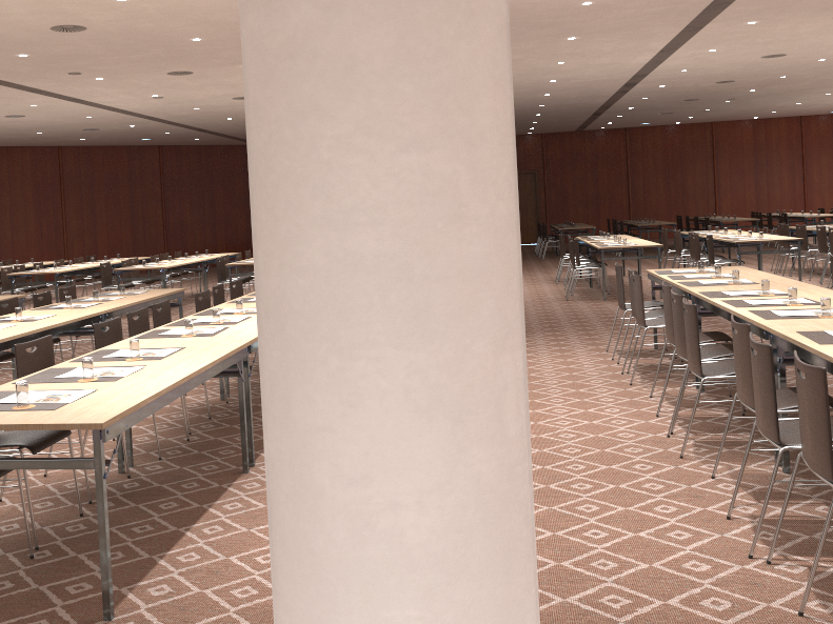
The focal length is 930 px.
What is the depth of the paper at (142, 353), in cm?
567.2
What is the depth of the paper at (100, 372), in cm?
502.8
